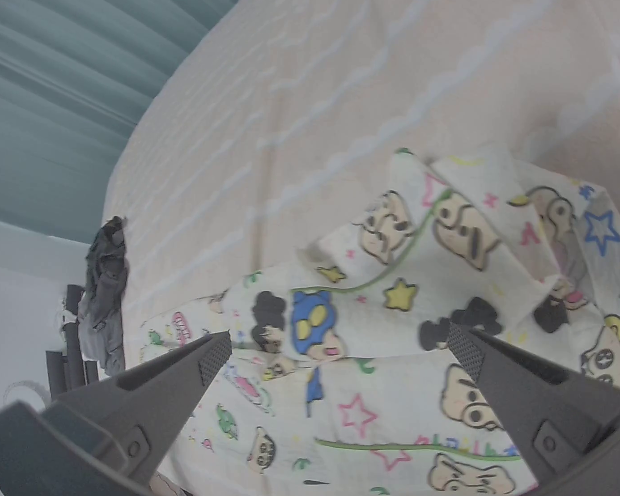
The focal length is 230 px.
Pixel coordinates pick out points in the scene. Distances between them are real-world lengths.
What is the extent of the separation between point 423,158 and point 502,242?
0.079 metres

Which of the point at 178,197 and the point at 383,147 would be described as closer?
the point at 383,147

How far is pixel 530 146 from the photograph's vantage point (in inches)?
3.74

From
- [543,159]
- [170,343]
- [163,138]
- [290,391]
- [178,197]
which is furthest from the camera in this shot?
[163,138]

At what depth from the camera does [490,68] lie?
100 mm

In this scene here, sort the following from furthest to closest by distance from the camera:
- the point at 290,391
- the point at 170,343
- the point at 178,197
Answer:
the point at 178,197
the point at 170,343
the point at 290,391

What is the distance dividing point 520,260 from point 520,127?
0.280ft

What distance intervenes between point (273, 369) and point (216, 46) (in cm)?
83.7

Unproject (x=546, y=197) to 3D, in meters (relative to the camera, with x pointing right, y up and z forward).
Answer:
(0.127, 0.023, 0.085)

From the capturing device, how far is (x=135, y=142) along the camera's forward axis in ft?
2.919

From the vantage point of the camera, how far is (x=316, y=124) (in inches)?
8.39

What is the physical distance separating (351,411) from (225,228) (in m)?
0.236

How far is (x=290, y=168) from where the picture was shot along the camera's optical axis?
0.227 meters

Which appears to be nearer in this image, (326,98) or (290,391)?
(290,391)

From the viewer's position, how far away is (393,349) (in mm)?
123

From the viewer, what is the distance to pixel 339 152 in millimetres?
193

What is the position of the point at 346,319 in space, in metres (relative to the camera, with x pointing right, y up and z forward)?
(0.021, -0.043, 0.136)

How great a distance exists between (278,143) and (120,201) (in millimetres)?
921

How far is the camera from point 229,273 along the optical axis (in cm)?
26.3

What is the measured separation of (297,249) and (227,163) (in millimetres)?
192

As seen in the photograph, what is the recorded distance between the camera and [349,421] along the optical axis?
0.127 m

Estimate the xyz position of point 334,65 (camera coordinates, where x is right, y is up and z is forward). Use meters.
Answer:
(0.023, 0.196, 0.203)

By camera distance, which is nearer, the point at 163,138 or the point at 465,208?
the point at 465,208
